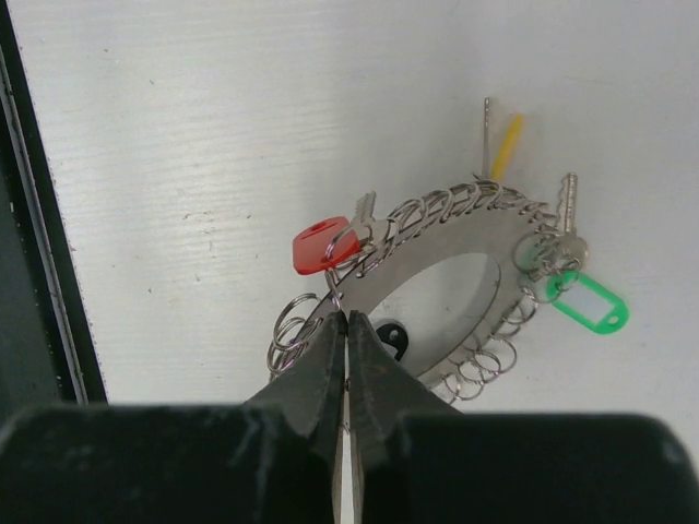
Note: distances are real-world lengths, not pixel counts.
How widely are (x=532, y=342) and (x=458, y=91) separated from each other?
0.456 ft

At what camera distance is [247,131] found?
0.234 metres

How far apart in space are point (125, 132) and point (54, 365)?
0.492 feet

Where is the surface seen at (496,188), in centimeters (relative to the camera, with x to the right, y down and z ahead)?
(7.1, -3.5, 22.7)

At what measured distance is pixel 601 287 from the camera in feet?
0.809

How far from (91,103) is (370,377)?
8.67 inches

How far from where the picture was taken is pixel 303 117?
0.758 ft

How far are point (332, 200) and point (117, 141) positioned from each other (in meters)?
0.113

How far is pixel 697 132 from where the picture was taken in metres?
0.222

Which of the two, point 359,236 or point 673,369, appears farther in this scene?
point 673,369

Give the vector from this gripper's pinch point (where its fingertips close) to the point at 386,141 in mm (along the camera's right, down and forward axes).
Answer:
(19, -78, 83)

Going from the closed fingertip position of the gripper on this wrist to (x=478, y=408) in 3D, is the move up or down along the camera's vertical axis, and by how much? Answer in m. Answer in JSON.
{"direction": "down", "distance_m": 0.066}

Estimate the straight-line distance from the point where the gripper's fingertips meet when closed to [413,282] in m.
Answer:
0.108

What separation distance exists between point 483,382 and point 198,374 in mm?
165

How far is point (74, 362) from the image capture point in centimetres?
28.3

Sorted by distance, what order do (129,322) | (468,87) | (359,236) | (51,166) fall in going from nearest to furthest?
(359,236) < (468,87) < (51,166) < (129,322)

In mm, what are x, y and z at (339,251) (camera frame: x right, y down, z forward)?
(-3, -3, 152)

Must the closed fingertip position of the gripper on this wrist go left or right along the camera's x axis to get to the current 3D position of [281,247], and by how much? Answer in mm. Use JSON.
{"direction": "left", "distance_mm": 35}

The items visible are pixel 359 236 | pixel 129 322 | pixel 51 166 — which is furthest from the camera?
pixel 129 322

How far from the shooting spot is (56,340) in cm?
27.9

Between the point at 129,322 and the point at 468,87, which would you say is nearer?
the point at 468,87

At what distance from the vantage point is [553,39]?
21.5 cm

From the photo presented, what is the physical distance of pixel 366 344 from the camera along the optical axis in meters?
0.113

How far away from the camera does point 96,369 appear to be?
0.921 ft

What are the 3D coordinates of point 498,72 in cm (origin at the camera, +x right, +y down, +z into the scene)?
(7.0, -8.9, 22.0)

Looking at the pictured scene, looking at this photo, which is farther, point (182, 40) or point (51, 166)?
point (51, 166)

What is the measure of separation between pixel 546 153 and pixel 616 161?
0.034m
